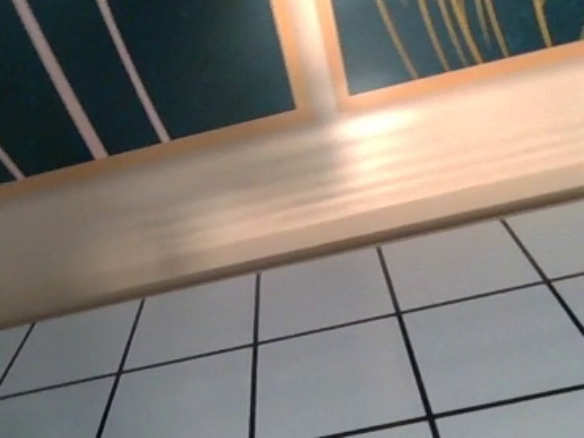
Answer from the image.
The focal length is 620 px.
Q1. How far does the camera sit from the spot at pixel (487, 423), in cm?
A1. Looks like 31 cm.

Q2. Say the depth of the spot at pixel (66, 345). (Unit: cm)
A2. That's 48 cm.

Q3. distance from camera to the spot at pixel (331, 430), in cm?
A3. Maybe 33 cm.

